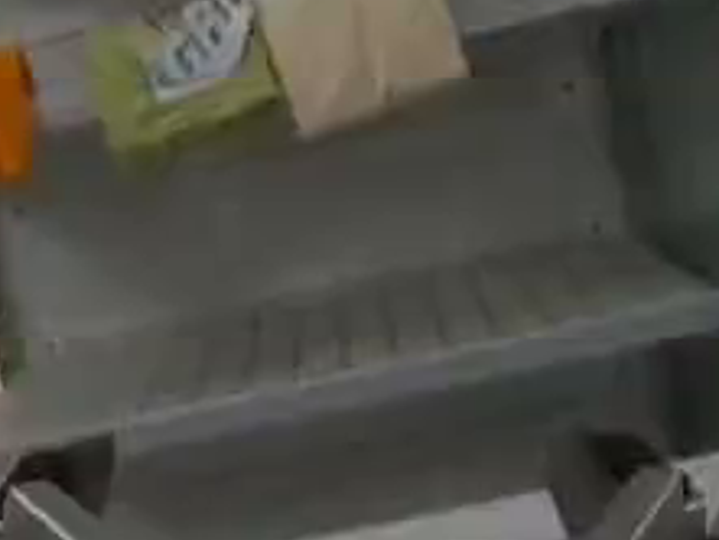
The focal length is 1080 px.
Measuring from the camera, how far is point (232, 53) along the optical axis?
3.643 ft

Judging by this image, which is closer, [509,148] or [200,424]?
[200,424]

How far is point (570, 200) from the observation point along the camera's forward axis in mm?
1512

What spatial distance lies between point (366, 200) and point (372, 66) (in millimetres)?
415

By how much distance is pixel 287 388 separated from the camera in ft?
3.800

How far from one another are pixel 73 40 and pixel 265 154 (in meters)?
0.323

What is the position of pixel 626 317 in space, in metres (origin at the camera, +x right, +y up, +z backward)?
(0.281, -0.049, -1.158)

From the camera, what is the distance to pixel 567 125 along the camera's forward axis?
1.492 meters

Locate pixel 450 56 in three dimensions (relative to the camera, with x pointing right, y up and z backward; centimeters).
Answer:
(9.3, 22.0, -111.0)

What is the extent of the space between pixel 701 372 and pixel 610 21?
46.2 centimetres

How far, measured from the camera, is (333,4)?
110.9cm

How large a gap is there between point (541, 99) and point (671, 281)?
35.2 centimetres

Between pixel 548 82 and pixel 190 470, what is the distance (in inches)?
29.26

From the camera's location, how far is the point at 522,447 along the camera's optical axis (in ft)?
5.076

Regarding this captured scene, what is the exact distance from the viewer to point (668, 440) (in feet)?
5.056

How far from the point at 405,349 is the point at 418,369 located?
5.9 cm

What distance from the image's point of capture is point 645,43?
50.68 inches

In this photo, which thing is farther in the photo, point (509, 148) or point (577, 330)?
point (509, 148)

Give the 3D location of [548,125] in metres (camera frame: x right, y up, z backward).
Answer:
(0.258, 0.200, -1.492)

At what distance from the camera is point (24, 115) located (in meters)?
1.119
